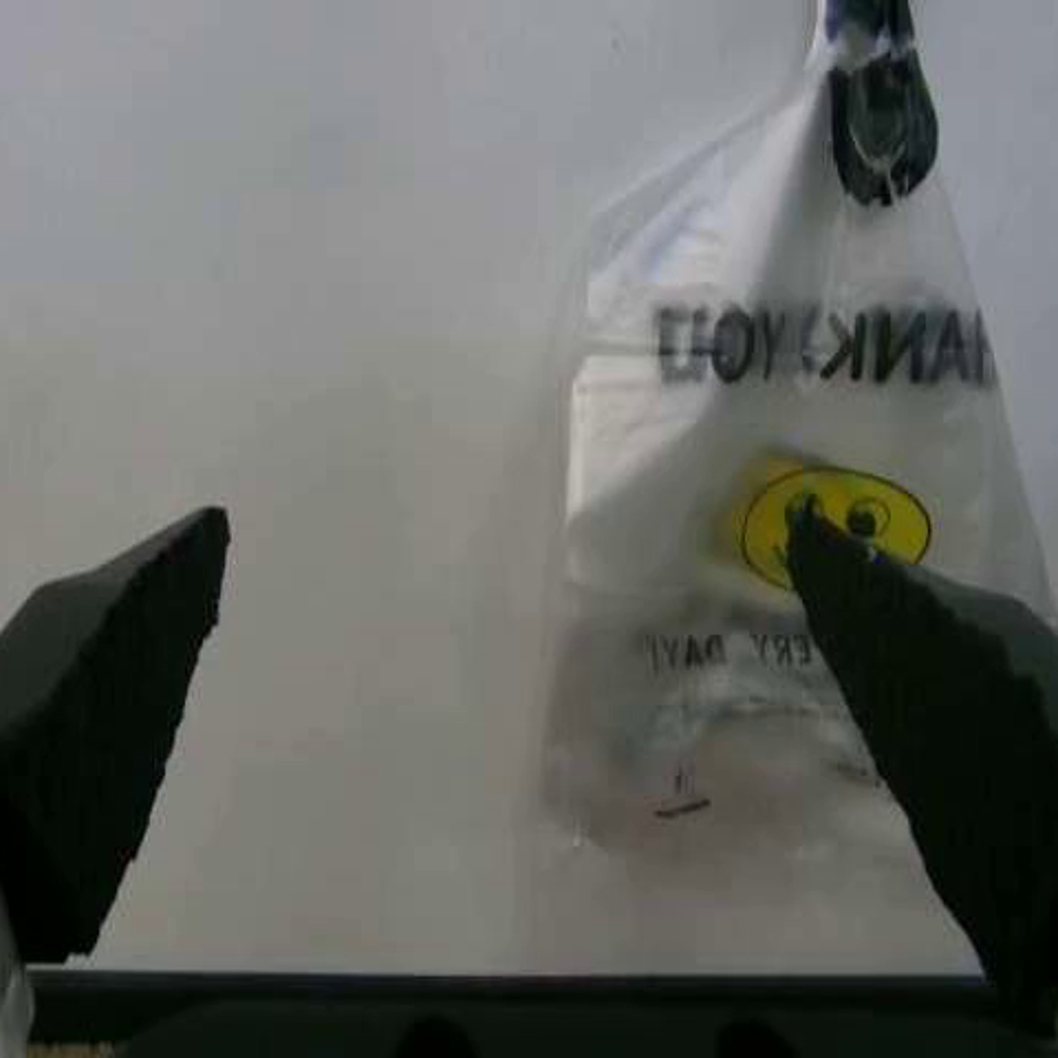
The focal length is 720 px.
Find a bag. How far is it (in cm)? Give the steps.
Position in the image: (781, 340)
Edge pixels: (570, 437), (1015, 461)
Size in the image = √((1015 − 570)² + (461 − 437)²) = 446 px
Real size ≈ 26.9 cm
Depth = focal length × real size / size in the image = 720 × 26.9 / 446 = 43.4 cm
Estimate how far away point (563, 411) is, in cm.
43.8
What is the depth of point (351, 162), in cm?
38.9
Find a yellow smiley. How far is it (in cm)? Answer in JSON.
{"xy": [869, 505], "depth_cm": 42.5}
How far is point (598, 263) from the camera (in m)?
0.416
